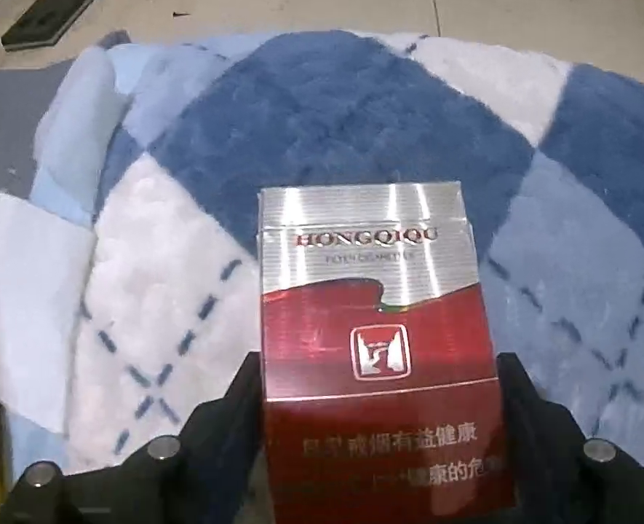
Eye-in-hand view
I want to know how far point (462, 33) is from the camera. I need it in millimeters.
950 millimeters

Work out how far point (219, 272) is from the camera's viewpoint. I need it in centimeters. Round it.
14 centimeters

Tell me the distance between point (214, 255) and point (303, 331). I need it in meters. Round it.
0.05 meters

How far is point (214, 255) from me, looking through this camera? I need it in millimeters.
143 millimeters

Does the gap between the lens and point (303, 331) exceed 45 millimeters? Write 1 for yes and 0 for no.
1

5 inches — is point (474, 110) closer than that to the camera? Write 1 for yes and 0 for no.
0

